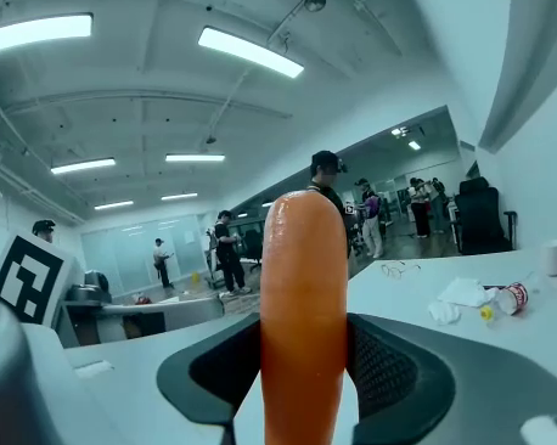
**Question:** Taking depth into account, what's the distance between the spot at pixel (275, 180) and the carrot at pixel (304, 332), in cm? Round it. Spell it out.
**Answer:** four hundred thirty-five centimetres

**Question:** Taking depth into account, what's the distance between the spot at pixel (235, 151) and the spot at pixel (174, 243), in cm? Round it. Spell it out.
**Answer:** three hundred thirty-four centimetres

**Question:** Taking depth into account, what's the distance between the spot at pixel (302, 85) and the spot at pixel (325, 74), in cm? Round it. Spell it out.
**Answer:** forty-three centimetres

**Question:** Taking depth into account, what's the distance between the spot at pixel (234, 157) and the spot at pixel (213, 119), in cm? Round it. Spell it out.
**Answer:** one hundred seventy centimetres

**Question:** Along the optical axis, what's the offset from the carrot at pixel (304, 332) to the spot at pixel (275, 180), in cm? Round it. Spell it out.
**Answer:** four hundred twenty-two centimetres

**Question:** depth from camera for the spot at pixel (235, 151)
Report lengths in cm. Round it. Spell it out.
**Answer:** four hundred eighty-two centimetres

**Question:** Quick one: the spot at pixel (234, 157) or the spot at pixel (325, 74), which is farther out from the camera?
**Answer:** the spot at pixel (234, 157)

